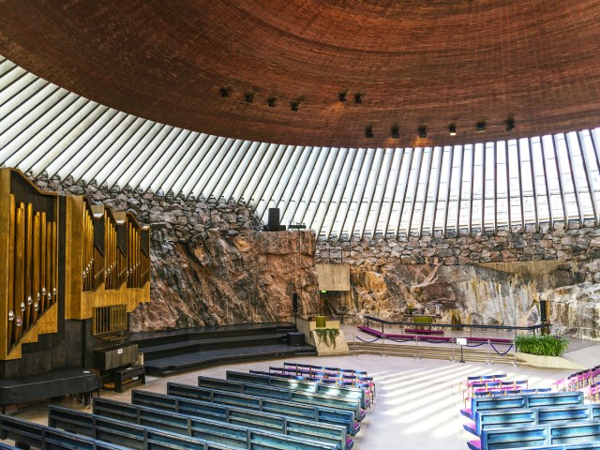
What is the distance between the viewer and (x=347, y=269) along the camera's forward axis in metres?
22.1

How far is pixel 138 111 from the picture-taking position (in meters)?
11.0

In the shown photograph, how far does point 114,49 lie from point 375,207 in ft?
49.6

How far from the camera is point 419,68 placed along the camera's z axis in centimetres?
910

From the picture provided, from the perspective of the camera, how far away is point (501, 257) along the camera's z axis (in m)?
21.2

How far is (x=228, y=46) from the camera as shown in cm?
823

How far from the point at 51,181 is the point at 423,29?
12.5 m

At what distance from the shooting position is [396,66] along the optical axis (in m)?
8.99

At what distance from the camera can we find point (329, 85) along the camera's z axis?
9828 mm

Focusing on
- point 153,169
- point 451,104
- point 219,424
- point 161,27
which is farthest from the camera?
point 153,169

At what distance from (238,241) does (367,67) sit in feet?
40.0

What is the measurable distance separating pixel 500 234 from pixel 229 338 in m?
13.0

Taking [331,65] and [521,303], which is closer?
[331,65]

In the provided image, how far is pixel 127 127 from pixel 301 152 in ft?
21.5

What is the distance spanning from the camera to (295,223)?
71.6 ft

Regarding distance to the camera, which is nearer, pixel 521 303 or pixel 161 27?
pixel 161 27

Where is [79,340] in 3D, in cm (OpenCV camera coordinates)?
(-427, 224, 941)

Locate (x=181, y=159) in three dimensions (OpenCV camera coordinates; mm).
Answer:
(-4166, -2289, 17094)

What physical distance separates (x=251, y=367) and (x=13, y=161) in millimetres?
8739

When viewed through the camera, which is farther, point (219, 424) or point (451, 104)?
point (451, 104)

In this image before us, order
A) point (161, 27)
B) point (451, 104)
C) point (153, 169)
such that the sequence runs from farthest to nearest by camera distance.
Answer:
point (153, 169) > point (451, 104) > point (161, 27)

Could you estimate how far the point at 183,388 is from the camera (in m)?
8.04

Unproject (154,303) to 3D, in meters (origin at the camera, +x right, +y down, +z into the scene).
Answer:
(-5.17, 2.77, 17.25)
